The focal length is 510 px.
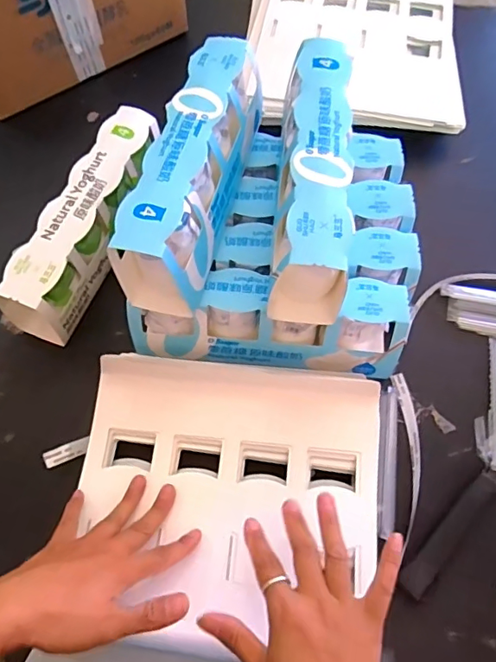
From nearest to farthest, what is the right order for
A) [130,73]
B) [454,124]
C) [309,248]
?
[309,248] < [454,124] < [130,73]

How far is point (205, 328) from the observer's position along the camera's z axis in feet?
1.658

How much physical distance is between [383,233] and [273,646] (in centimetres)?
38.3

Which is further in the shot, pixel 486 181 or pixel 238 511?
pixel 486 181

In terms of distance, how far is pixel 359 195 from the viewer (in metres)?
0.546

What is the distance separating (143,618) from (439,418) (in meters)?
0.354

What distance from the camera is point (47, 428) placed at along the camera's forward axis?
54.6cm

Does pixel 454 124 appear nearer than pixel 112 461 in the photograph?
No

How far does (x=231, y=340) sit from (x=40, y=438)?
0.755 ft

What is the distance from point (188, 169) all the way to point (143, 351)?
198 millimetres

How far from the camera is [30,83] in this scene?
70.6 centimetres

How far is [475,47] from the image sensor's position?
0.771 metres

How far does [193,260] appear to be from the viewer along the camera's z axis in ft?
1.459

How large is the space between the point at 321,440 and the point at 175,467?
0.466 feet

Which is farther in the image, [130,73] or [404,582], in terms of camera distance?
[130,73]

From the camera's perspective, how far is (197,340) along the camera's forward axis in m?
0.516

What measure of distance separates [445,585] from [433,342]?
252mm

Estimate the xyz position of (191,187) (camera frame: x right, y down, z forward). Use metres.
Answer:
(-0.048, -0.121, 0.431)

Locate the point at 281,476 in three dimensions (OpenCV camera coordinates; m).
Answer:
(0.032, 0.139, 0.488)

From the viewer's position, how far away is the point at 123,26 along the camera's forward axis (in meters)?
0.723

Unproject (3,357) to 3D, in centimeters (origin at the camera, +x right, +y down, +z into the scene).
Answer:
(-27.2, 2.9, 56.6)

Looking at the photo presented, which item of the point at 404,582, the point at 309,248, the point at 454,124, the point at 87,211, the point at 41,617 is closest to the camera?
the point at 41,617

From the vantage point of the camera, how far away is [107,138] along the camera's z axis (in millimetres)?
574
